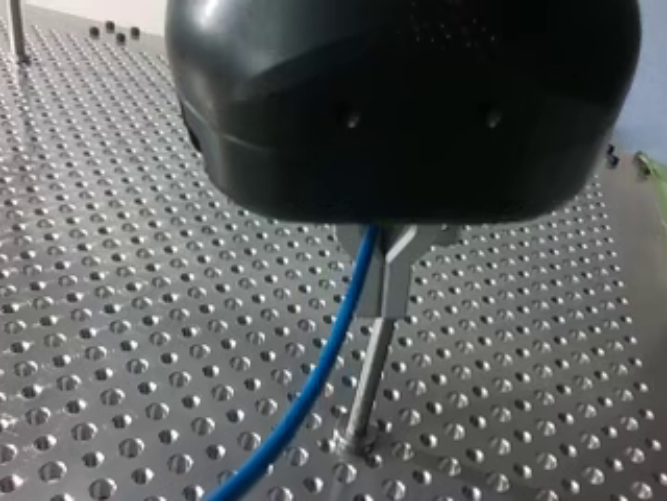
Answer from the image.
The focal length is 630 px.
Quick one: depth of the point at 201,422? 0.26 m or so.
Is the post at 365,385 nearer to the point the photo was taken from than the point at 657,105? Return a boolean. True
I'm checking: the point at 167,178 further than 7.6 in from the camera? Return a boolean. True
